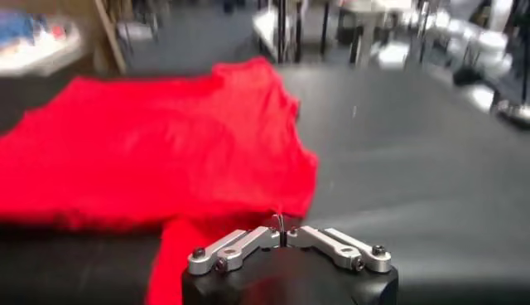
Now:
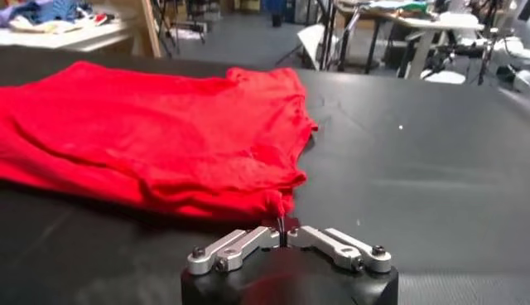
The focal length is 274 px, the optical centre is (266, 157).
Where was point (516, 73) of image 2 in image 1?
[447, 46]
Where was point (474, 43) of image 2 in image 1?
[412, 21]
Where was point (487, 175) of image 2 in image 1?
[418, 139]
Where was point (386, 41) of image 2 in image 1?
[336, 19]
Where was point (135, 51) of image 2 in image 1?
[97, 62]
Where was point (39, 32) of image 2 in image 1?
[0, 52]
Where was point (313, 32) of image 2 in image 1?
[267, 18]
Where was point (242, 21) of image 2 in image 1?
[193, 10]
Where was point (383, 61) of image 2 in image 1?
[336, 39]
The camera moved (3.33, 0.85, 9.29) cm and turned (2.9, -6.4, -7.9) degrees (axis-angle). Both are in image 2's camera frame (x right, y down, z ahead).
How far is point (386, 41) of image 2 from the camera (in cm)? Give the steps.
Match in image 1: (336, 19)
Lens distortion: small
Without the rotation = (336, 19) rotated by (-2.9, 6.4, 7.9) degrees = (386, 44)
Disparity in y = 44 - 41 = 3 px, too small to triangulate
Depth by eye ≈ 363.5 cm
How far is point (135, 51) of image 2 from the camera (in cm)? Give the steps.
Match in image 1: (97, 62)
Lens distortion: small
Without the rotation = (97, 62) rotated by (-2.9, 6.4, 7.9) degrees = (151, 64)
Disparity in x = 151 - 135 = 16 px
Pixels from centre = 151 - 266 = -115 px
Depth = (focal length * move right - pixels from centre * move ahead) / disparity = (274 * 3.33 - (-115) * 9.29) / 16 = (912.42 - (-1068.35)) / 16 = 1980.77 / 16 = 123.8 cm
